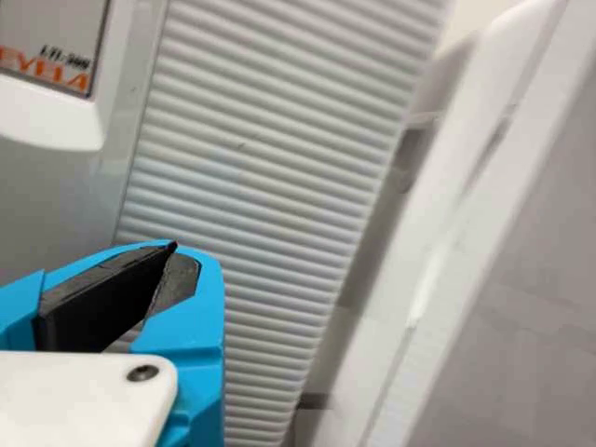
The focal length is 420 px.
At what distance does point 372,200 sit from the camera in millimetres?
213

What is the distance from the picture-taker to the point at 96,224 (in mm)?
184

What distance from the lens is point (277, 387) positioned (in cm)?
23.7

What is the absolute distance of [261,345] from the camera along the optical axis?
0.742ft

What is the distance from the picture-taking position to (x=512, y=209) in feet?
0.414

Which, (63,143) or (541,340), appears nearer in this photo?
(541,340)

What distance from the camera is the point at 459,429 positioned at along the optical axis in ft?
0.469

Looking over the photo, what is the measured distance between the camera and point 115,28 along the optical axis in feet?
0.528

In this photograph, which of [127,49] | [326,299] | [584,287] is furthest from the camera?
[326,299]

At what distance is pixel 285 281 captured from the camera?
8.51 inches

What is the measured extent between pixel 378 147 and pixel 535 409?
12.3cm

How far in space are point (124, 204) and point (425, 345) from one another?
137mm

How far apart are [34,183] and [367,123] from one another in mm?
146

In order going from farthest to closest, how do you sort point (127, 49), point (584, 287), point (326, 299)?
1. point (326, 299)
2. point (127, 49)
3. point (584, 287)

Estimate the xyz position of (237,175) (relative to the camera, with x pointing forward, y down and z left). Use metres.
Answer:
(0.192, -0.022, 0.028)

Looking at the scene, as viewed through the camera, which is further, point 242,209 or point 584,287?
point 242,209

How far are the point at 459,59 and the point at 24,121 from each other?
20.9 centimetres

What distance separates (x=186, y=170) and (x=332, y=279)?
0.094 metres

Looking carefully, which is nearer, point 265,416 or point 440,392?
point 440,392

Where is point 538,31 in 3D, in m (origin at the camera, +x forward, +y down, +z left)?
(0.146, -0.067, -0.084)

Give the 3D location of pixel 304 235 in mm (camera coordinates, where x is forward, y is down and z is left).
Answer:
(210, 6, -3)

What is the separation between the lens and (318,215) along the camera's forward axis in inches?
8.17

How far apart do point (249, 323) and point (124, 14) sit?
15.0cm
